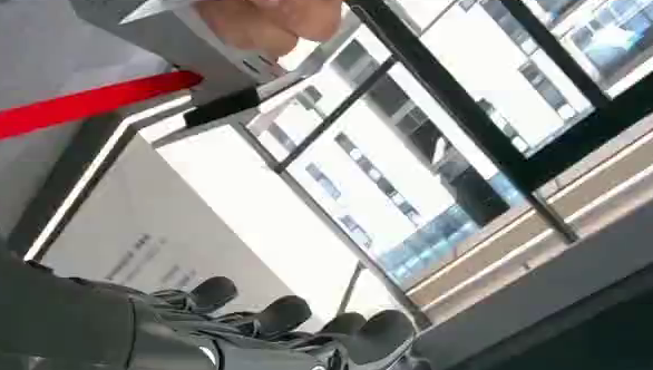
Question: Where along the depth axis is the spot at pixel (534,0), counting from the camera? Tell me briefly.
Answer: Roughly 3.32m.

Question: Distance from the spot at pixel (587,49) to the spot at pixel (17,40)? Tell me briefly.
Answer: Just about 3.32m.

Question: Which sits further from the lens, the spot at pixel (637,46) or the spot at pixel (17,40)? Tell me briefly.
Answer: It's the spot at pixel (637,46).

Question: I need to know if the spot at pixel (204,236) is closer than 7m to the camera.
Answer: Yes

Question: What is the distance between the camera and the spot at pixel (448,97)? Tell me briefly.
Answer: 3.52m or so.

